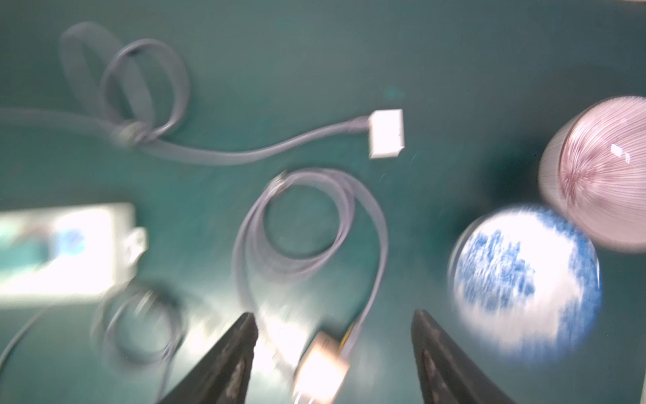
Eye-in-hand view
How much distance separates the camera from the point at (284, 355)?
A: 249 mm
B: 155 mm
C: 97 mm
A
Range to the point at (303, 155)?
A: 532 mm
B: 256 mm
B
How far off is the point at (237, 114) from whoever took this picture?
A: 261 mm
B: 112 mm
C: 171 mm
A
Distance of the point at (237, 114) relative to the point at (284, 355)?
A: 394 mm
B: 601 mm
C: 917 mm
D: 258 mm
D
